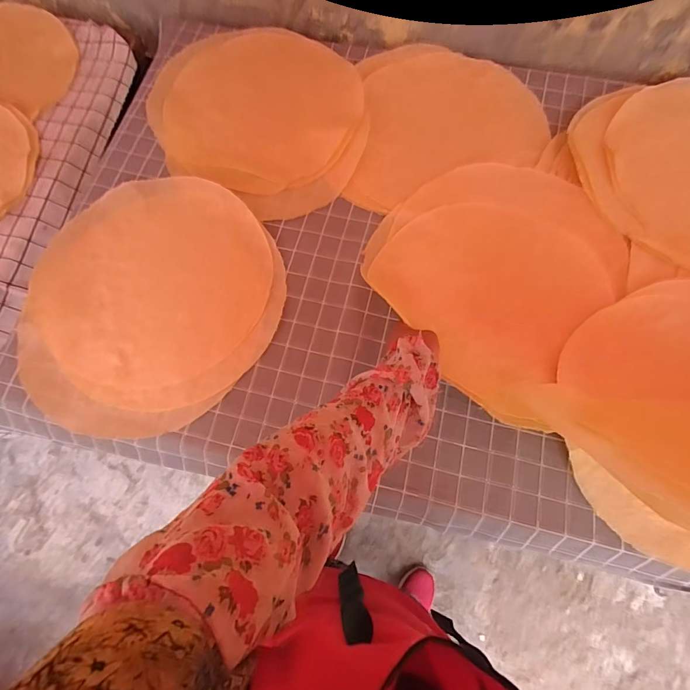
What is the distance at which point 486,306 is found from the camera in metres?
0.59

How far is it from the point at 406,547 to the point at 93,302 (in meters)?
1.03

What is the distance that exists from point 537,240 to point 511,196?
8.2 centimetres

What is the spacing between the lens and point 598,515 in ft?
1.63

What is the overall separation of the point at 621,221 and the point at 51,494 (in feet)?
5.26

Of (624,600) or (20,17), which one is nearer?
(20,17)

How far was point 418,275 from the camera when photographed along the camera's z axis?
0.61m

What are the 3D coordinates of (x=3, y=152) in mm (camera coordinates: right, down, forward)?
(-631, -356, 728)

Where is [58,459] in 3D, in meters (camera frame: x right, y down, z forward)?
(-0.923, 0.370, 1.269)

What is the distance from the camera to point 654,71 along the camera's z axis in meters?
0.74

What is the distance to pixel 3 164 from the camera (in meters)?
0.72

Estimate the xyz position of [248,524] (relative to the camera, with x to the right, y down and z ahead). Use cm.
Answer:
(-6.3, 11.8, 25.9)

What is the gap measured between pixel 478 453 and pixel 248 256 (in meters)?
0.45

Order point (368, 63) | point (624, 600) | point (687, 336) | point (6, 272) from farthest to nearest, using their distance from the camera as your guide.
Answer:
point (624, 600) → point (368, 63) → point (6, 272) → point (687, 336)

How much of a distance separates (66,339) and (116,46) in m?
0.64

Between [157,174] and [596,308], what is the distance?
0.73 meters

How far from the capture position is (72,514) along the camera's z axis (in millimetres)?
1195

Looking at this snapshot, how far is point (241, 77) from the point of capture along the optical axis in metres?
0.71

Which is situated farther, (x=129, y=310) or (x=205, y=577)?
(x=129, y=310)

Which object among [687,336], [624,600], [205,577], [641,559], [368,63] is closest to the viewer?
[205,577]

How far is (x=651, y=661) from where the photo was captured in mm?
1035

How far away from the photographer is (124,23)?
36.42 inches

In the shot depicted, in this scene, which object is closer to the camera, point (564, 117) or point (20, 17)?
point (564, 117)
